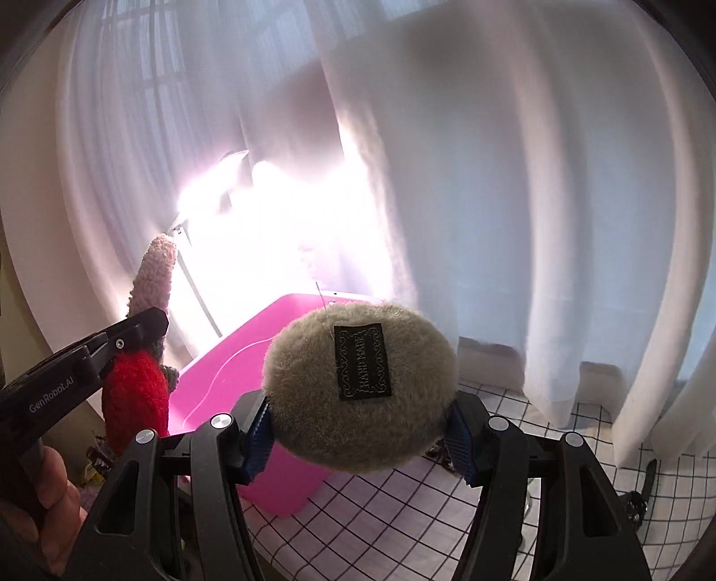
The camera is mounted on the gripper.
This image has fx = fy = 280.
Is the pink bin at (232, 362) further back in the scene than the round beige fluffy pouch at (358, 393)? Write 1 for yes and 0 for no.
Answer: 1
Which is the closer of the two, the spot at pixel (270, 430) or the spot at pixel (484, 224)?
Answer: The spot at pixel (270, 430)
Guess how far the spot at pixel (280, 88) is from the lens. In mm, please.
Answer: 319 millimetres
